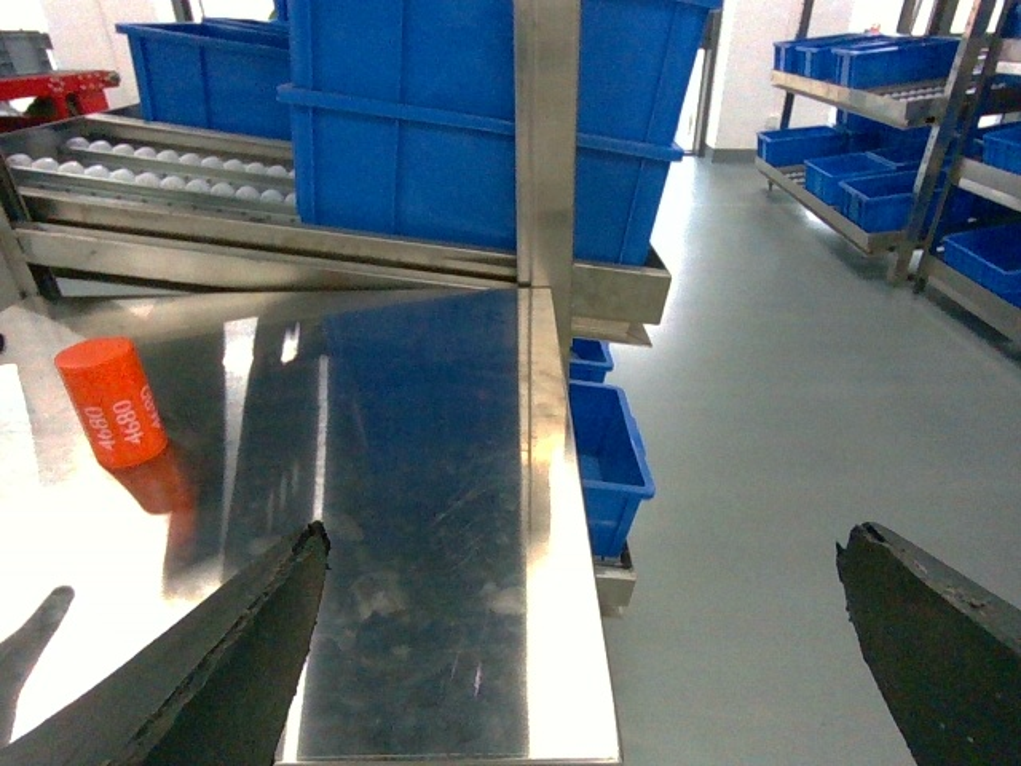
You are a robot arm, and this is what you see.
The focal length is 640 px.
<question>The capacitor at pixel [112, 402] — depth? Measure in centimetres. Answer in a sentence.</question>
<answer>The camera is separated from the capacitor at pixel [112, 402] by 43.2 centimetres.</answer>
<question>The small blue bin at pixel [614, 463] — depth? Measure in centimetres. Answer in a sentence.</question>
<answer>The camera is separated from the small blue bin at pixel [614, 463] by 127.5 centimetres.</answer>
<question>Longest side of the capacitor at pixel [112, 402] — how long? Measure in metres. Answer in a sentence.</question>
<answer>The length of the capacitor at pixel [112, 402] is about 0.093 metres.</answer>
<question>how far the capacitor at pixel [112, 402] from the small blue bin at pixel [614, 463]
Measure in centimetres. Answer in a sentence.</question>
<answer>The actual distance between the capacitor at pixel [112, 402] and the small blue bin at pixel [614, 463] is close to 97.2 centimetres.</answer>
